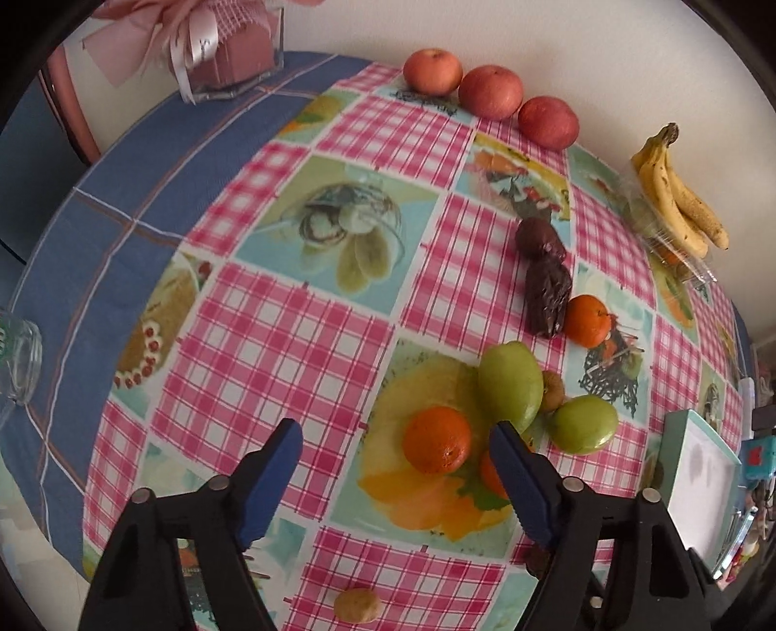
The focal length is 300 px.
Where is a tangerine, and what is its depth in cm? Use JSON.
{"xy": [437, 437], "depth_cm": 13.6}
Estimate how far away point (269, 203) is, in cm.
19.2
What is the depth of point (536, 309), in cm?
18.1
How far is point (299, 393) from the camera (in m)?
0.159
